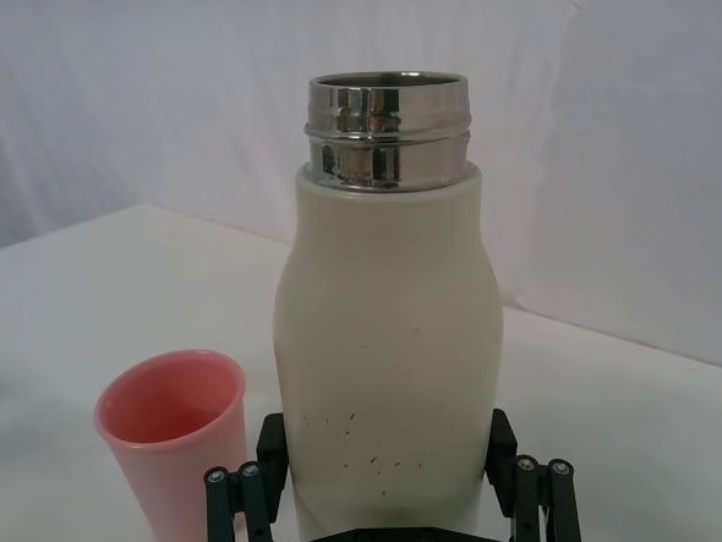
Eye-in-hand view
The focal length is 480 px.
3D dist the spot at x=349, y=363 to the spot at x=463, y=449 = 0.047 metres.
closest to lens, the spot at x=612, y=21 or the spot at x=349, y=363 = The spot at x=349, y=363.
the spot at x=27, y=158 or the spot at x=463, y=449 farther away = The spot at x=27, y=158.
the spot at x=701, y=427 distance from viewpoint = 0.308 metres.
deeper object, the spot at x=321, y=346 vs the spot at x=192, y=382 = The spot at x=192, y=382.
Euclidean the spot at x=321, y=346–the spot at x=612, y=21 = 0.311 metres.
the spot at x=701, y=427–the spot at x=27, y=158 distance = 1.099 metres.
